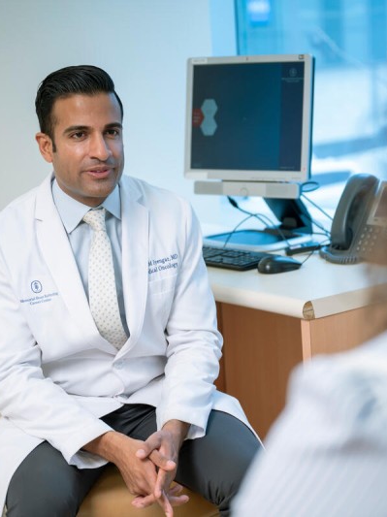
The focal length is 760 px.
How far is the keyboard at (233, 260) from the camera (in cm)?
210.5
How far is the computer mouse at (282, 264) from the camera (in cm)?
195.7
